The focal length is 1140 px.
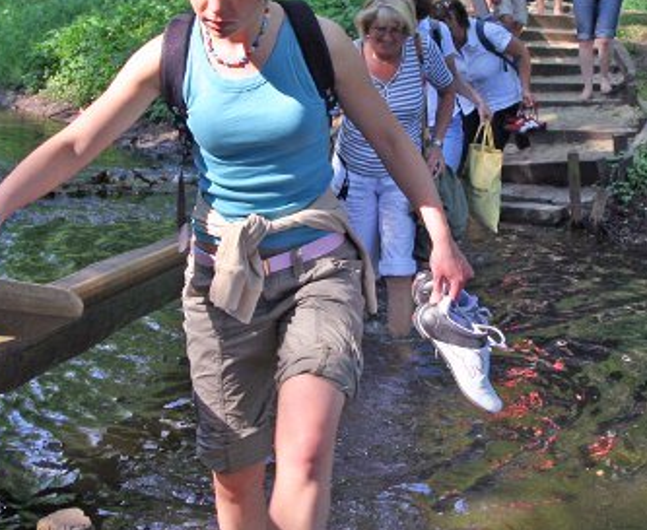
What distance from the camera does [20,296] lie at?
347 centimetres

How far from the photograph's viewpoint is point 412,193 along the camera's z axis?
331 cm

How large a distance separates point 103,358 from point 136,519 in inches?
79.6

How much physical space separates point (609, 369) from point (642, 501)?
67.1 inches

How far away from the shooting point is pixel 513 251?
9208 millimetres

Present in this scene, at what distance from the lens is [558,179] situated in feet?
35.2

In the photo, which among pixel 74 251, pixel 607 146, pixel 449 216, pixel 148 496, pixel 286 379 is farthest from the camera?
pixel 607 146

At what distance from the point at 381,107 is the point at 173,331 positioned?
13.0ft

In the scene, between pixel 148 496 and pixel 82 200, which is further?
pixel 82 200

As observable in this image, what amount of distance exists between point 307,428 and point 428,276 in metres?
1.32

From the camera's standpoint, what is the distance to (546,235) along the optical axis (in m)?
9.75

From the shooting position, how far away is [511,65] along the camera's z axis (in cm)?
802

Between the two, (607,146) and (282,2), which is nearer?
(282,2)

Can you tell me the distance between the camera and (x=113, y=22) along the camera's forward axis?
62.2ft

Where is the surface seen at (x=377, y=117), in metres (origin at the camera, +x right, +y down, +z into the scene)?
(0.15, -0.42, 3.25)

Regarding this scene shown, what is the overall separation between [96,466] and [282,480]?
2254 millimetres

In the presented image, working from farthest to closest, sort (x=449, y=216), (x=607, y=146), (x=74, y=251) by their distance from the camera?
(x=607, y=146)
(x=74, y=251)
(x=449, y=216)

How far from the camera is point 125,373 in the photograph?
6166mm

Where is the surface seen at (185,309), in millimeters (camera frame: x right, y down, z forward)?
(-398, 128, 3296)

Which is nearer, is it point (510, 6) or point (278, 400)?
point (278, 400)

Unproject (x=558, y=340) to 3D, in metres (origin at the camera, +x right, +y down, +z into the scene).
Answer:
(1.40, 0.45, 6.88)

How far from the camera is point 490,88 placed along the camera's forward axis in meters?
7.85

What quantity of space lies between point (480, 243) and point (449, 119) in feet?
10.8
